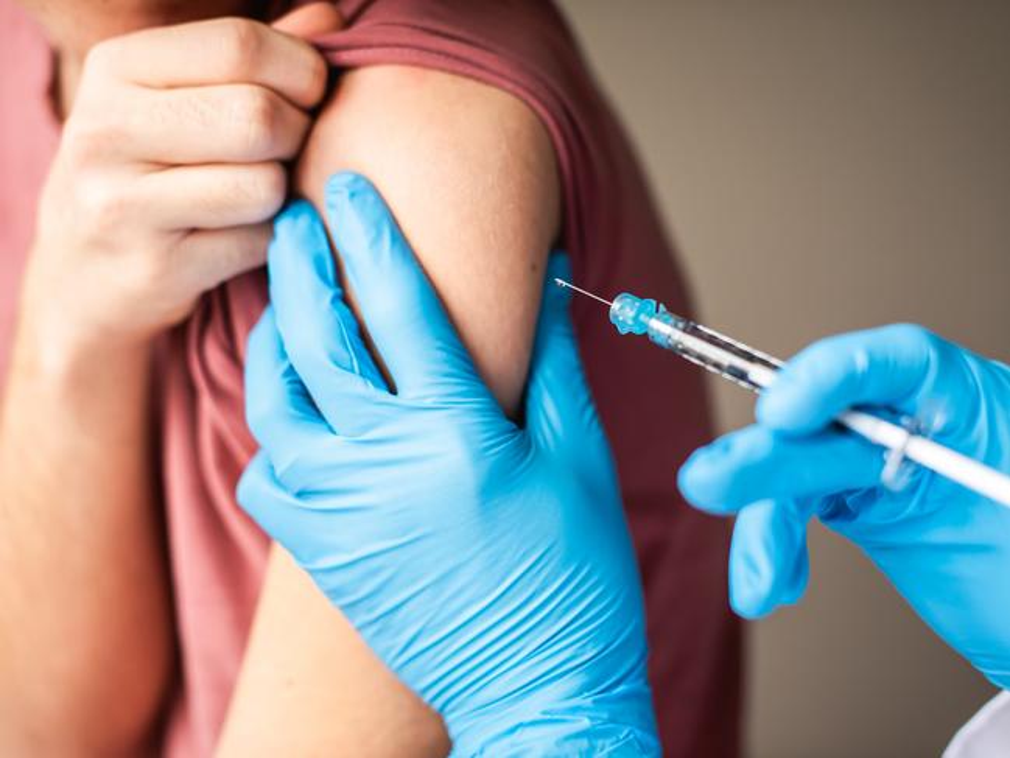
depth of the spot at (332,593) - 14.7 inches
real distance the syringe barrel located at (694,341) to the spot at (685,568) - 6.6 inches
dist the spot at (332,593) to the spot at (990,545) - 6.7 inches
